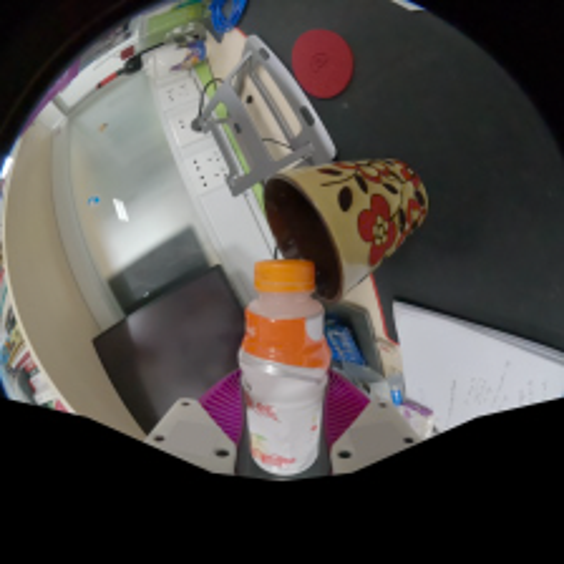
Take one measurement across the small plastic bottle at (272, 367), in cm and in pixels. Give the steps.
Physical span ≈ 4.4 cm
Edge pixels: (242, 367), (326, 367)
Apparent span = 326 - 242 = 84 px
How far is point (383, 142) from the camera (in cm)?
13.8
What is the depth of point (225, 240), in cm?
40.7
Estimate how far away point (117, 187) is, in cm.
32.4
